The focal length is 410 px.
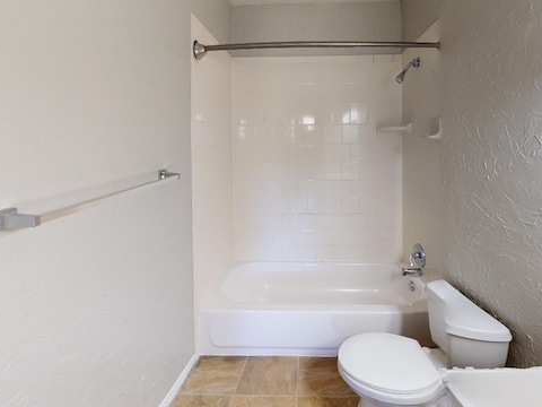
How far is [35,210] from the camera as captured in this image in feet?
3.52

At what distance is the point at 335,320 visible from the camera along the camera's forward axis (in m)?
2.30

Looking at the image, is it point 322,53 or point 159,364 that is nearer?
point 159,364

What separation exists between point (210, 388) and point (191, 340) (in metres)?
0.30

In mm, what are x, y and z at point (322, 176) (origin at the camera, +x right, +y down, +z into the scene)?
(406, -208, 3226)

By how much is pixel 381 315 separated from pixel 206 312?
99 centimetres

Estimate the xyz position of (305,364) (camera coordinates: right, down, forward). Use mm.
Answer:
(195, 898, 2303)

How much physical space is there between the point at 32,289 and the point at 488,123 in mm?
1688

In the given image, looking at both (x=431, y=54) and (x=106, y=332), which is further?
(x=431, y=54)

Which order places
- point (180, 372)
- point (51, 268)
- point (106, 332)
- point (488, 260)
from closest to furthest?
point (51, 268), point (106, 332), point (488, 260), point (180, 372)

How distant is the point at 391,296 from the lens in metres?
3.01

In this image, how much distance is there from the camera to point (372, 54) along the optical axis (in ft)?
10.2

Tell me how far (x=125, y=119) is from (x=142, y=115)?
0.15 meters

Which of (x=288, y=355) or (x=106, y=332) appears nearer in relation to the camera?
(x=106, y=332)

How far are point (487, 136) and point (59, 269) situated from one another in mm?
1622

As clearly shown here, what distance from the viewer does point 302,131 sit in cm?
321

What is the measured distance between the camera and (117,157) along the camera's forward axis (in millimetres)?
1477

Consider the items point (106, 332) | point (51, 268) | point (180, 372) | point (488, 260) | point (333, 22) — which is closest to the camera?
point (51, 268)

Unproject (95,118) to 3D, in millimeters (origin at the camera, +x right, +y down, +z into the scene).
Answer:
(-546, -267, 1337)

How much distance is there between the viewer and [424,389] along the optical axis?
1.38 meters

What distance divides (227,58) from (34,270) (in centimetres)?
236

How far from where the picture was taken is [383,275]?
123 inches

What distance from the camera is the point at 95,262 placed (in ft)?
4.38
